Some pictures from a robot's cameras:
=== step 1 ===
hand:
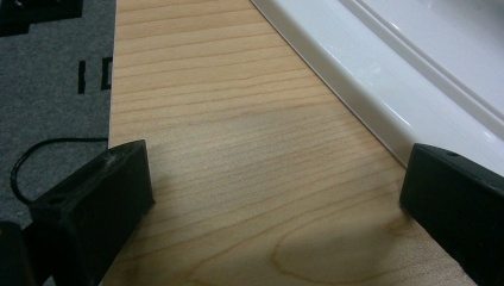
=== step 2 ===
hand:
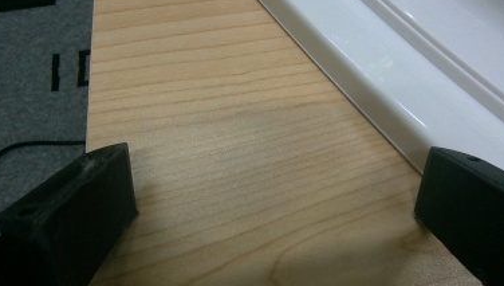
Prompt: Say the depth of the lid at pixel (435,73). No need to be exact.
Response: 5in

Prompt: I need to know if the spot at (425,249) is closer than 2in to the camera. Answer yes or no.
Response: No

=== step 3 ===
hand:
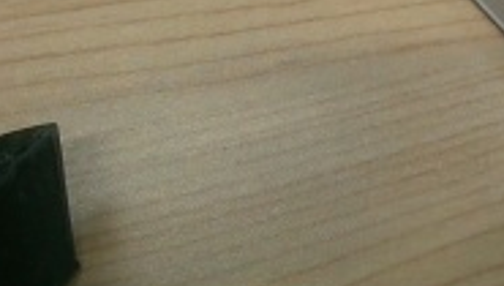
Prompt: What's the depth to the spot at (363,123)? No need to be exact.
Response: 4in

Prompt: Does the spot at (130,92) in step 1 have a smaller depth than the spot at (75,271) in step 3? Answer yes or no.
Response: No

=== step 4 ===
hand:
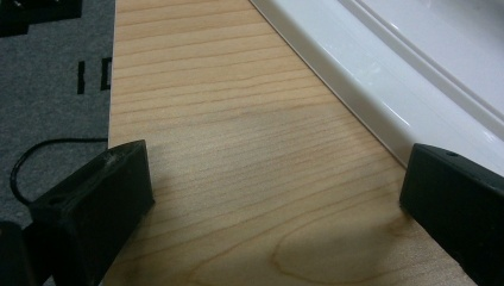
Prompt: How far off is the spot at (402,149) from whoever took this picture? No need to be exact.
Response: 4in

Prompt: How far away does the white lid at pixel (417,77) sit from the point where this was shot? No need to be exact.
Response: 5in

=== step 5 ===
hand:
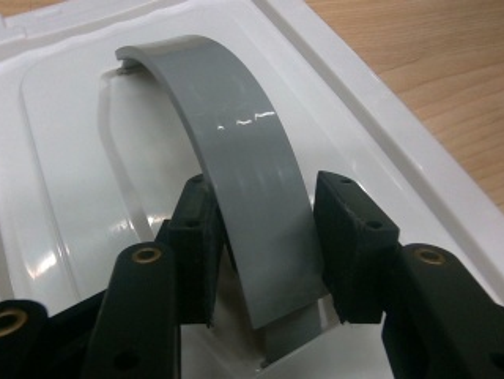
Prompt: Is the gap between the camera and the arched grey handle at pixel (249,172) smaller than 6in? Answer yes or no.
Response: Yes

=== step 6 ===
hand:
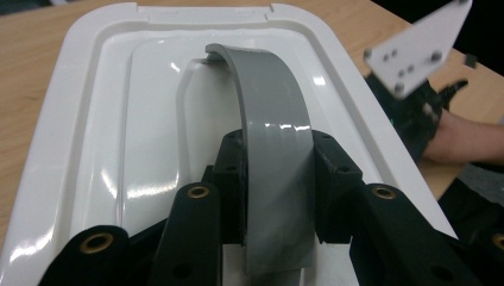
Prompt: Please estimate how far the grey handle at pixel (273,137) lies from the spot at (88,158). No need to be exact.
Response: 3in

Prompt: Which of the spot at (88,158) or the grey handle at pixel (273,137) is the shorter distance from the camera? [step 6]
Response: The grey handle at pixel (273,137)

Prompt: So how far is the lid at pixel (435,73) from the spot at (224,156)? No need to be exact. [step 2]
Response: 4in

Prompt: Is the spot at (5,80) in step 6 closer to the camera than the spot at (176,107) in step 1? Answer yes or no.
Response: No

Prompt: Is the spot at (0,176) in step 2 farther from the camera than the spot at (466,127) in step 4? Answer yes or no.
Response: Yes

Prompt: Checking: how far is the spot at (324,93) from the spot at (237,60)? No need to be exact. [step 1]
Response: 2in

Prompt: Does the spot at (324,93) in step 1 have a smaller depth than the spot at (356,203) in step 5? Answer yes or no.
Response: No

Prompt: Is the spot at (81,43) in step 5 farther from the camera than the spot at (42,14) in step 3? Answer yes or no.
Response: Yes

